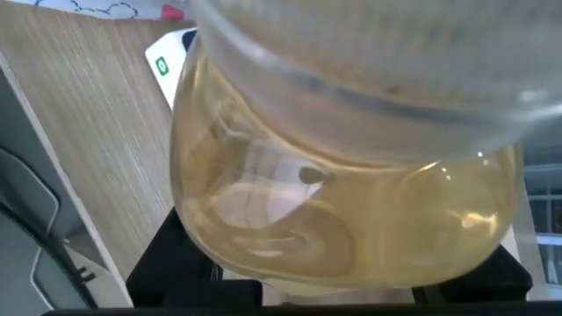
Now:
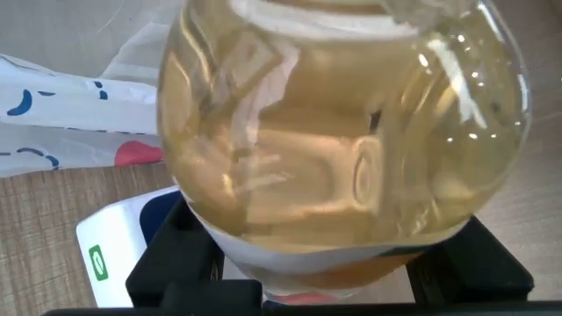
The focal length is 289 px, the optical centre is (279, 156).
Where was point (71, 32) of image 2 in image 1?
out of view
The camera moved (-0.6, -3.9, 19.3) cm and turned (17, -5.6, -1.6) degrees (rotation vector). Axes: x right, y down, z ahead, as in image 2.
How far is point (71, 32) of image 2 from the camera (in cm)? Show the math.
Same point in image 1: out of view, so can't triangulate
Estimated depth ≈ 18.1 cm
